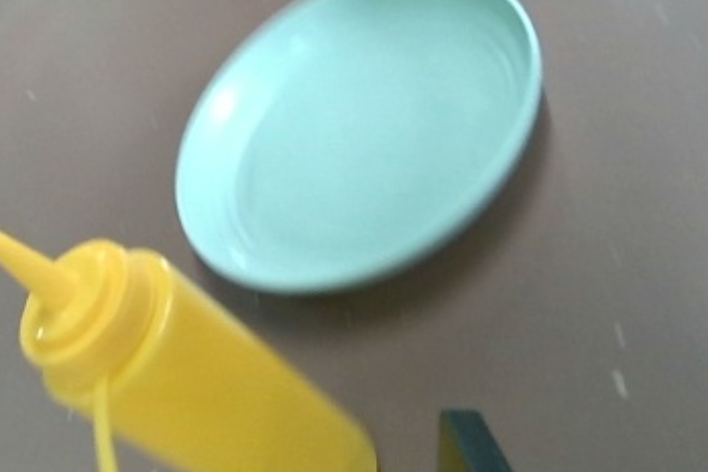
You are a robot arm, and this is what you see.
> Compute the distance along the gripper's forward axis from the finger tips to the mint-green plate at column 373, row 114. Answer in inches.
10 inches.
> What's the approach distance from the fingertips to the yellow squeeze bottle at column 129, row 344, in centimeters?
4 centimeters.
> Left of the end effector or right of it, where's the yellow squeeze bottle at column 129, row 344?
Left.
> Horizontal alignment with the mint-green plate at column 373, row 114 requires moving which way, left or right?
Right.
